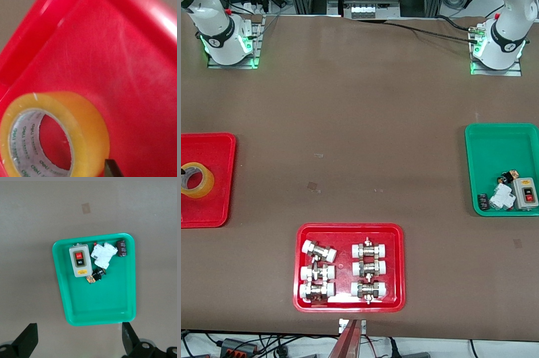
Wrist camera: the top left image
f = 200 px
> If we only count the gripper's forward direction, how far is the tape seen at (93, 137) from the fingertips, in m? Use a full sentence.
In the gripper's forward direction, the gap from the tips to the tape seen at (93, 137) measures 0.013 m.
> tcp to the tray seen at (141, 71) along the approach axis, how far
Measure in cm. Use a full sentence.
The approach-axis offset between the TCP and the tray seen at (141, 71) is 2.6 cm.
